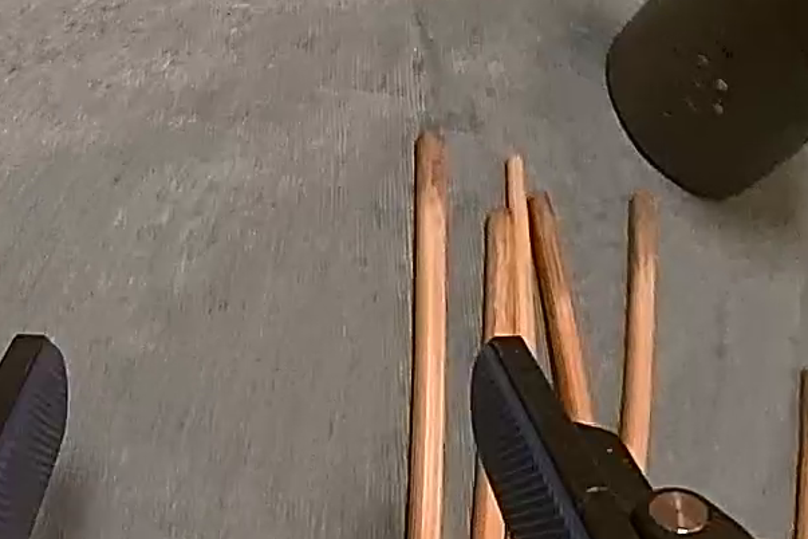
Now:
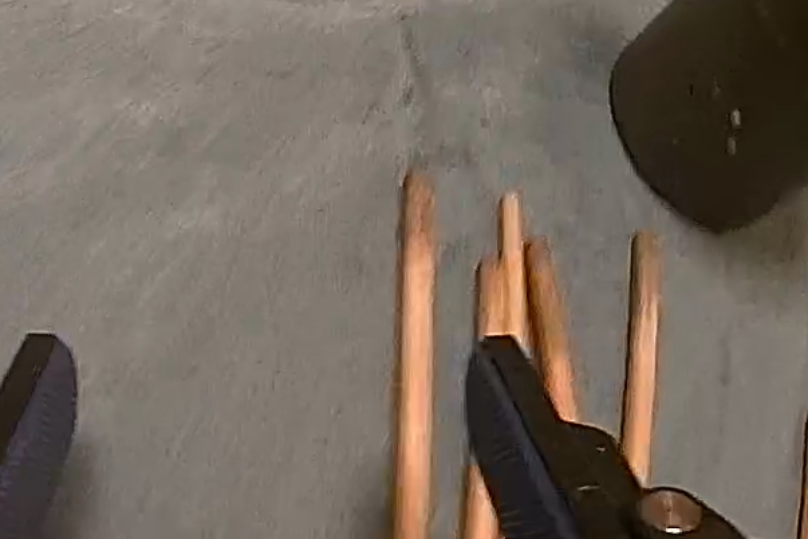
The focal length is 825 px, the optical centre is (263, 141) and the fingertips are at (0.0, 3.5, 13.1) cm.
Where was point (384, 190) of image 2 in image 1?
[399, 149]
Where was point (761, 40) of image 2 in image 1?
[746, 21]
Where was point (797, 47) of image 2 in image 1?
[781, 29]
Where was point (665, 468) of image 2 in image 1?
[665, 429]
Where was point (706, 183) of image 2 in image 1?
[697, 151]
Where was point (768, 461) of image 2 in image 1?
[764, 432]
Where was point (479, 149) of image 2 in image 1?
[485, 116]
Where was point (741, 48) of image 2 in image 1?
[727, 26]
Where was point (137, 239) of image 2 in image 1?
[177, 181]
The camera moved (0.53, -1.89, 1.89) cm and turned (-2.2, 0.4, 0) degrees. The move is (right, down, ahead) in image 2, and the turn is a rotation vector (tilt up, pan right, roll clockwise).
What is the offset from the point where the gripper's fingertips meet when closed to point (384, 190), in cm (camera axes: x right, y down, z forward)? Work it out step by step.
In image 1: (399, 149)
Lens distortion: small
Corrected for the turn = (399, 149) rotated by (2.2, -0.4, 0) degrees = (393, 117)
Disparity in y = 117 - 190 = -73 px
Pixels from centre = 117 - 141 = -24 px
Depth = (focal length * move down - pixels from centre * move ahead) / disparity = (825 * (-1.89) - (-24) * 1.89) / (-73) = (-1559.25 - (-45.36)) / (-73) = -1513.89 / (-73) = 20.7 cm
Right of the camera = (x - centre x) * depth / focal length = (384 - 263) * 20.7 / 825 = 3.0 cm
Down from the camera = (y - centre y) * depth / focal length = (190 - 141) * 20.7 / 825 = 1.2 cm
From the fingertips = (right, down, depth) - fingertips = (3.0, 1.2, 20.7) - (0.0, 3.5, 13.1) = (3.0, -2.3, 7.6) cm
Between the fingers? no
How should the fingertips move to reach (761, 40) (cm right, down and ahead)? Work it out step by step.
In image 1: (746, 21)
Lens distortion: too large to triangulate
Estimated depth: about 18.5 cm
Right of the camera: about 12.9 cm
Down from the camera: about -2.6 cm
From the fingertips = (right, down, depth) - fingertips = (12.9, -2.6, 18.5) - (0.0, 3.5, 13.1) = (12.9, -6.1, 5.4) cm
Between the fingers? no
